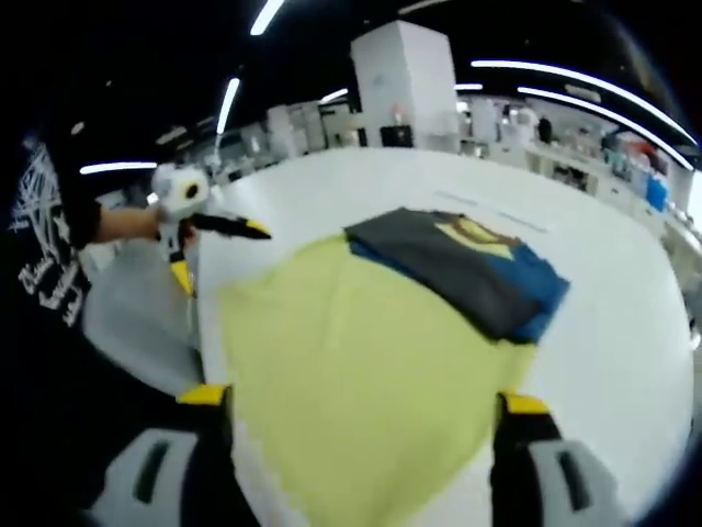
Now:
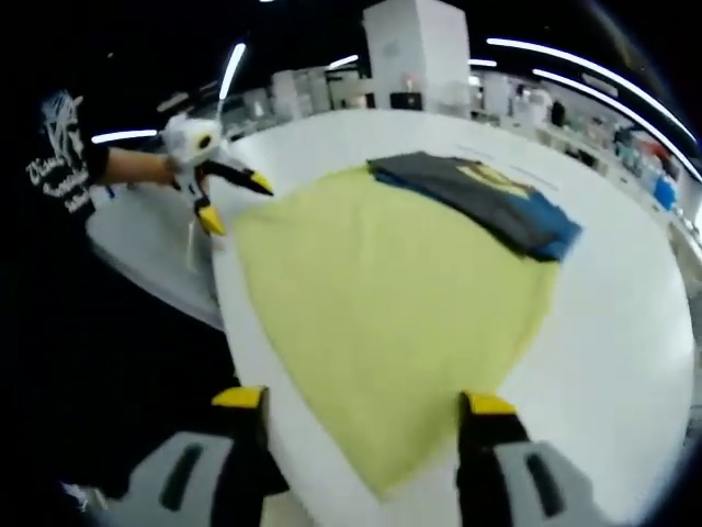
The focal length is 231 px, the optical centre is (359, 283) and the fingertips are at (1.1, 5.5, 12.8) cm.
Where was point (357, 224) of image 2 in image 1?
[326, 314]
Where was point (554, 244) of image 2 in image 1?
[535, 318]
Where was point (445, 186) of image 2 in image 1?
[421, 257]
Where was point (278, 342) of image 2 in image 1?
[255, 433]
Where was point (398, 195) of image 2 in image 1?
[372, 272]
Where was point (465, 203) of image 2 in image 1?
[439, 280]
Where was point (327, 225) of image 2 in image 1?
[299, 314]
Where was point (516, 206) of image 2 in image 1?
[496, 273]
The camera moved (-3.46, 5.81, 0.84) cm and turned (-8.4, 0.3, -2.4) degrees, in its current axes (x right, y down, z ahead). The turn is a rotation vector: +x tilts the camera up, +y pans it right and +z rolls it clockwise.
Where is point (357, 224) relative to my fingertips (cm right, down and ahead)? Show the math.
Same point in image 1: (326, 314)
Lens distortion: small
With the camera's turn undone = (326, 314) rotated by (8.4, -0.3, 2.4) degrees = (324, 279)
Disparity in y = 279 − 224 = 55 px
Pixels from centre = 279 − 283 = -4 px
Depth = (focal length × move down − pixels from centre × move ahead) / disparity = (231 × 5.81 − (-4) × 0.84) / 55 = (1342.11 − (-3.36)) / 55 = 1345.47 / 55 = 24.5 cm
Right of the camera ≈ -0.3 cm
Down from the camera ≈ -6.4 cm
Offset = (right, down, depth) − fingertips = (-0.3, -6.4, 24.5) − (1.1, 5.5, 12.8) = (-1.4, -11.9, 11.7) cm
Would closing now pinch that exact spot? no
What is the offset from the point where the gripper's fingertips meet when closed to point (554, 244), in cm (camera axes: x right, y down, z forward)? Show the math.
Same point in image 1: (535, 318)
Lens distortion: too large to triangulate
Depth by eye ≈ 18.2 cm
Right of the camera ≈ 21.2 cm
Down from the camera ≈ -4.3 cm
Offset = (right, down, depth) − fingertips = (21.2, -4.3, 18.2) − (1.1, 5.5, 12.8) = (20.1, -9.8, 5.4) cm
Would closing now pinch that exact spot? no
